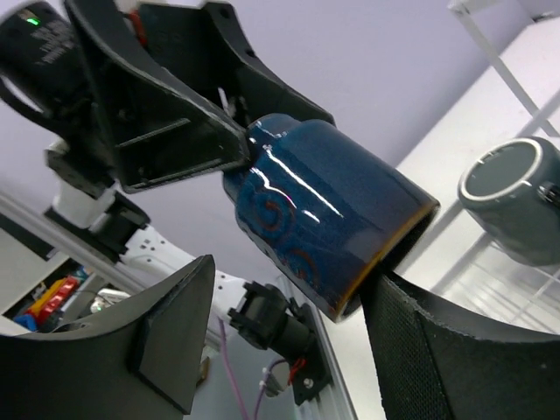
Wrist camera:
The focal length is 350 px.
Q1. Check which of pixel [437, 297] and pixel [414, 113] is farther from the camera. Answer in a sentence.
A1. In terms of distance to the camera, between pixel [437, 297] and pixel [414, 113] the larger belongs to pixel [414, 113].

Q2. Check which of pixel [332, 77] and pixel [151, 311] is farther from the camera. Answer in a sentence.
A2. In terms of distance to the camera, between pixel [332, 77] and pixel [151, 311] the larger belongs to pixel [332, 77].

Q3. Check which of pixel [443, 192] and pixel [35, 220] is farther from the camera. Answer in a sentence.
A3. In terms of distance to the camera, between pixel [443, 192] and pixel [35, 220] the larger belongs to pixel [35, 220].

Q4. What's the distance from my viewpoint to pixel [117, 210]? Answer in a sentence.
A4. The estimated depth of pixel [117, 210] from the camera is 515 millimetres.

Q5. Give me the direct distance from pixel [443, 192] to pixel [117, 210]. Tell me briefly.
A5. The 3D distance between pixel [443, 192] and pixel [117, 210] comes to 519 millimetres.

